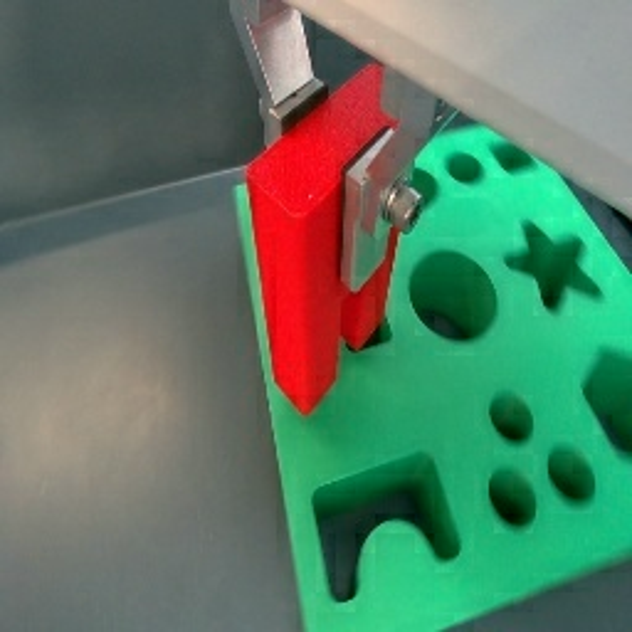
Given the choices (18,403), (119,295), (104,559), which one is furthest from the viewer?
(119,295)

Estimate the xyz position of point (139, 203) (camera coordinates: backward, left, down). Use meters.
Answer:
(-0.345, 0.153, -0.076)

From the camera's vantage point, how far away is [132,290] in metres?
0.302

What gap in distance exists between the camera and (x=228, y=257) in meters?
0.315

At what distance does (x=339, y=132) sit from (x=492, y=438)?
0.142 meters

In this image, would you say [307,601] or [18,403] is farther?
[18,403]

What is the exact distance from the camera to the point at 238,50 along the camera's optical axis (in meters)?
0.315

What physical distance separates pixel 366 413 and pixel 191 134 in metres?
0.250

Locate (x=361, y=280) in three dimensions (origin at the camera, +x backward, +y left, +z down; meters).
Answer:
(-0.137, -0.019, -0.010)

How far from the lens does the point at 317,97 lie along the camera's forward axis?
0.416ft

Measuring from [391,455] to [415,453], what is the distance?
1.3 centimetres

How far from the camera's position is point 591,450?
0.189 metres

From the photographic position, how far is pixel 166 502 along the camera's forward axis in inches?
9.11

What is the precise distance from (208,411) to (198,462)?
0.087 ft

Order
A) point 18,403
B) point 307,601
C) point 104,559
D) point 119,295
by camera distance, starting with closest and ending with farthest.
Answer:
1. point 307,601
2. point 104,559
3. point 18,403
4. point 119,295

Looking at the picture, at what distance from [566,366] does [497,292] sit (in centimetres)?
4.8

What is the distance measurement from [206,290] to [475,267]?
195 mm

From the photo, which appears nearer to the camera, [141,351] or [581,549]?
[581,549]

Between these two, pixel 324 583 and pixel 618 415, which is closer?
pixel 324 583

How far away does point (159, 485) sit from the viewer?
0.236 meters

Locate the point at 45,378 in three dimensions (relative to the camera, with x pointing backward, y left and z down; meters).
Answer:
(-0.269, 0.186, 0.033)

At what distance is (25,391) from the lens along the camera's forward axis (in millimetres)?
266

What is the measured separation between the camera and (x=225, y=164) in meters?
0.360
